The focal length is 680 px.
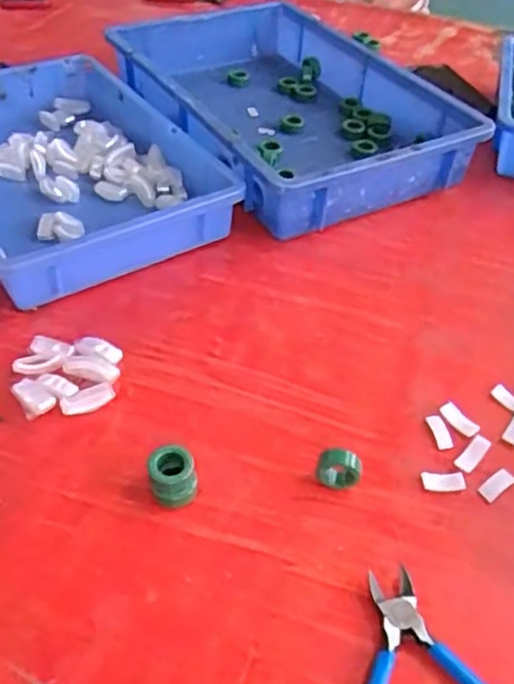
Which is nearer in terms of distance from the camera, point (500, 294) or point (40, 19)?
point (500, 294)

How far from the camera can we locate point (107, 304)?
0.601 metres

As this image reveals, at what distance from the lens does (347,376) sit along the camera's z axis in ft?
1.821

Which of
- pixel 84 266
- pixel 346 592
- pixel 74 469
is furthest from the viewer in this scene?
pixel 84 266

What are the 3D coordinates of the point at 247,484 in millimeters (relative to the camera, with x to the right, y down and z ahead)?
(-7, 99, 483)

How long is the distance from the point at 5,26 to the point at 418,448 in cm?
93.6

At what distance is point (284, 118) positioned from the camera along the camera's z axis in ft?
2.793

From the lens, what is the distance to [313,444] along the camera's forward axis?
510 mm

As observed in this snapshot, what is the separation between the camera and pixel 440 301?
2.051 ft

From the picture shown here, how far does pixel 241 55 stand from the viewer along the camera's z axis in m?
0.975

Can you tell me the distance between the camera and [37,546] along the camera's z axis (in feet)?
1.452

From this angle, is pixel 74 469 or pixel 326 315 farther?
pixel 326 315

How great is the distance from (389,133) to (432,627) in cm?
59.8

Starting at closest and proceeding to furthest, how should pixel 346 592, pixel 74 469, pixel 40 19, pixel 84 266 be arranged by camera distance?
pixel 346 592 → pixel 74 469 → pixel 84 266 → pixel 40 19

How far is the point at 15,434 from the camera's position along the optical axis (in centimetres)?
50.5

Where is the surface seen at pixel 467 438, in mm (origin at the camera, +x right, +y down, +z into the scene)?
(159, 73, 518)

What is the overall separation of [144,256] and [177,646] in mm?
339

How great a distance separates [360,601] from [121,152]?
522mm

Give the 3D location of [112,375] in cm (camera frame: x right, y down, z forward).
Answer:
(-11.4, 2.6, 54.5)

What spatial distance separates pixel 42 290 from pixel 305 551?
30.7 cm

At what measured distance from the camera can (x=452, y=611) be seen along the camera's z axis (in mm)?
428

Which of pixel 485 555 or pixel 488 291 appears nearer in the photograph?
pixel 485 555

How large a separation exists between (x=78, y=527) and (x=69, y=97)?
581mm
